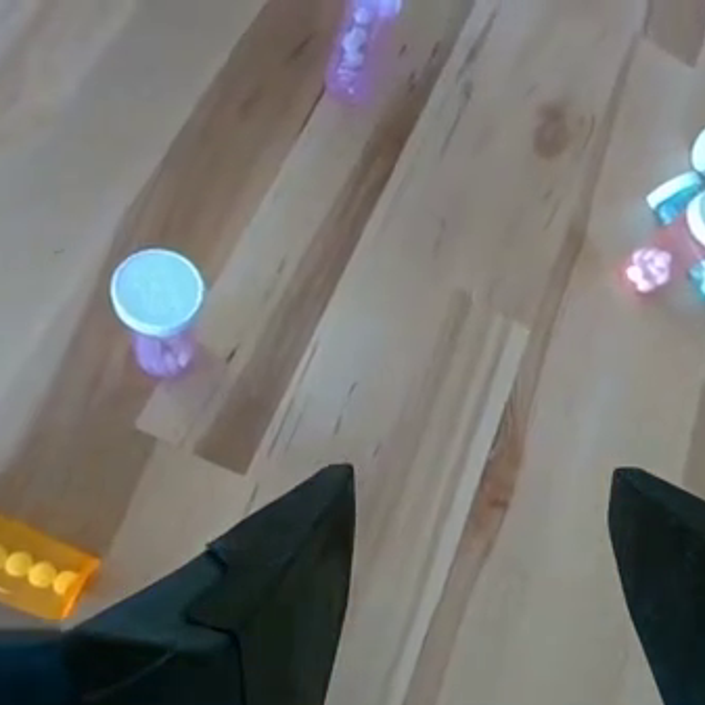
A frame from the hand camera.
Q1. Which would a tape measure from the camera show a smaller reading for, the pink bottle @ (x=352, y=51) or the white cap @ (x=157, y=289)?
A1. the white cap

Q2. If the white cap @ (x=157, y=289) were picked up and set down right beside the pink bottle @ (x=352, y=51), would it have moved mostly away from the camera or toward the camera?
A2. away from the camera

